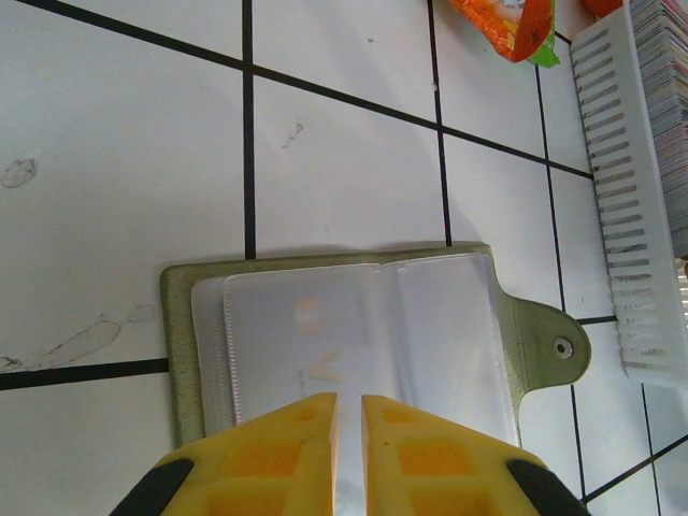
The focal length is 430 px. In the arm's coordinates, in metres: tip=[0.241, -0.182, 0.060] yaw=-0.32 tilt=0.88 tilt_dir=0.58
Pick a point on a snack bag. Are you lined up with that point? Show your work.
Snack bag: pixel (517, 26)
Where the gripper would land if lowered straight down: (262, 395)
Offset right in the image: about 0.116 m
Offset up in the image: about 0.166 m
Image right, in the arm's axes = (cos(yaw), sin(yaw)) = (cos(-0.32), sin(-0.32)) = (0.949, -0.315)
Image up, in the arm's axes = (-sin(yaw), cos(yaw)) = (0.315, 0.949)
Move = offset right * image right + offset up * image up = 0.116 * (0.949, -0.315) + 0.166 * (0.315, 0.949) = (0.162, 0.121) m
New position = tip + move = (0.241, -0.182) + (0.162, 0.121) = (0.403, -0.061) m
Distance to move = sqrt(0.162^2 + 0.121^2) = 0.202 m
Lined up (within 0.02 m)? 0.202 >= 0.02, so no
